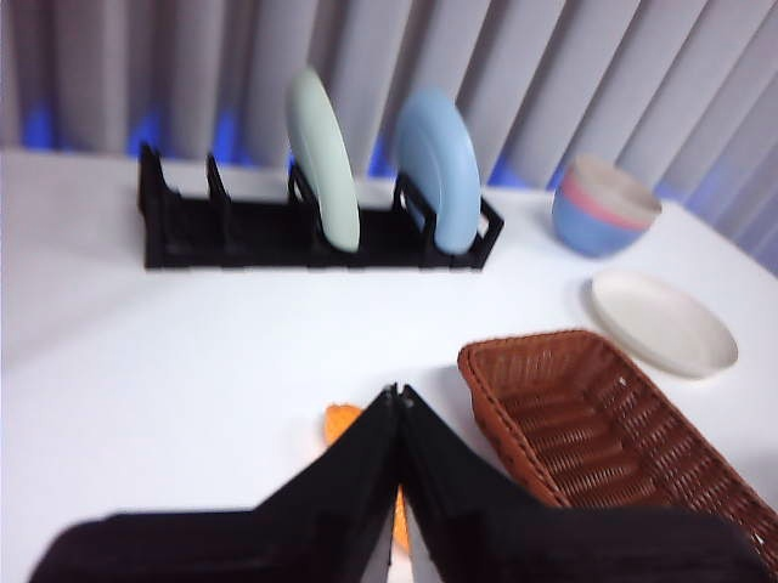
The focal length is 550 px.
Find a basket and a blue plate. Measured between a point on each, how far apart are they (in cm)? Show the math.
Basket: pixel (579, 425), depth ≈ 51.0 cm
Blue plate: pixel (433, 146), depth ≈ 58.9 cm
Offset across the image ≈ 30.8 cm
Depth offset = 58.9 - 51.0 = 7.9 cm
Straight-line distance = √(offset across the image² + depth offset²) = √(30.8² + 7.9²) = 31.8 cm
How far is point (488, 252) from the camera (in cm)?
69.8
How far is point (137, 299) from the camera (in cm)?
50.3
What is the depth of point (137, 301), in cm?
50.0
